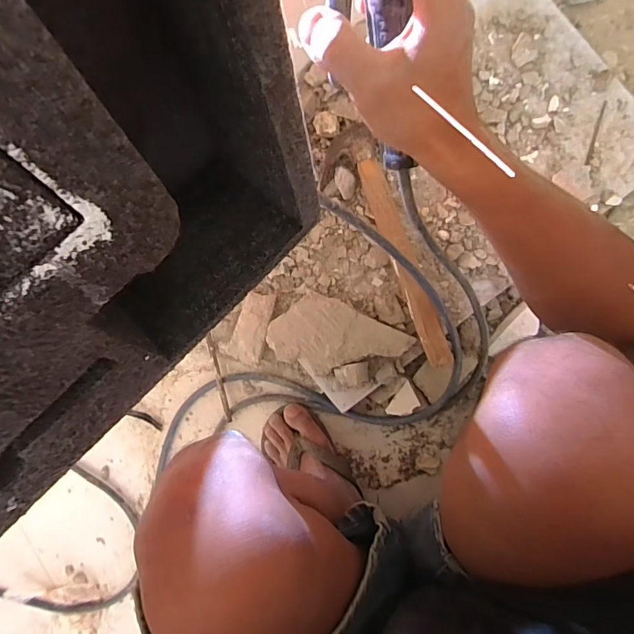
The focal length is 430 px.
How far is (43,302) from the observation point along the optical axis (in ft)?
0.33

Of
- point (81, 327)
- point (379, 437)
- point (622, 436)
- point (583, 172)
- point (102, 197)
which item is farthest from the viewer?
point (379, 437)

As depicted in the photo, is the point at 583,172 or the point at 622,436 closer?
the point at 622,436

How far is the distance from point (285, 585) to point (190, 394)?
45.1 cm

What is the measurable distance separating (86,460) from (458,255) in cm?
61.4

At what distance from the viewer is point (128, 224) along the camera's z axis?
0.10 metres

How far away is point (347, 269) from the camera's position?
55.0 centimetres

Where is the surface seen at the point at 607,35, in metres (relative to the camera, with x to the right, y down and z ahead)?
(0.352, -0.341, 0.523)

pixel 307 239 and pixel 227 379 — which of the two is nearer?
pixel 307 239

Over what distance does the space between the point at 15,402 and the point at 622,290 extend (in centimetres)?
34.1

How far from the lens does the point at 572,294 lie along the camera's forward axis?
300 millimetres

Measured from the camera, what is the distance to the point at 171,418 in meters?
0.65

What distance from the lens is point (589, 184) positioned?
49.2cm

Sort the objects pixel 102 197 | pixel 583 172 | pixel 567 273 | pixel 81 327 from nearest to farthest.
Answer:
1. pixel 102 197
2. pixel 81 327
3. pixel 567 273
4. pixel 583 172

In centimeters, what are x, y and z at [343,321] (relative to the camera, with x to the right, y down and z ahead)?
(3.2, 0.5, 51.6)

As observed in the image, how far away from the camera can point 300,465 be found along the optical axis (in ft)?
1.86

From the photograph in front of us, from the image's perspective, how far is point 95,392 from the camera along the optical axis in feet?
0.47

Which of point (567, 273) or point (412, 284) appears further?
point (412, 284)

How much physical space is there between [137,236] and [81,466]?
0.69 meters

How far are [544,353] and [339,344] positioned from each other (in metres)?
0.31

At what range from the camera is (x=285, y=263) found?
21.54 inches

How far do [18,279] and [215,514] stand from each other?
0.17 metres

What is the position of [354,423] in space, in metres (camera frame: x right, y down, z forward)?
(0.052, 0.148, 0.605)
